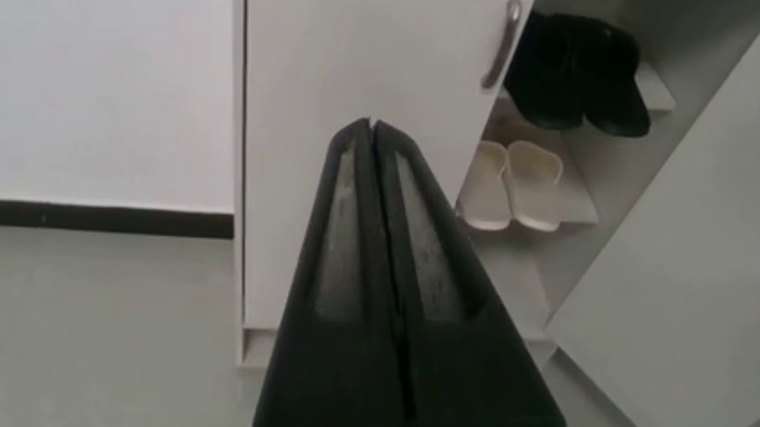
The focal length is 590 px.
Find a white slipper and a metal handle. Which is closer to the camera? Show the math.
White slipper: at (535, 164), depth ≈ 90.5 cm
Metal handle: at (492, 76), depth ≈ 57.3 cm
Comparison: 57.3 < 90.5
Answer: metal handle
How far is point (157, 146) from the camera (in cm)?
104.1
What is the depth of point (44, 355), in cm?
101.8
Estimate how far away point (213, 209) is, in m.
1.160
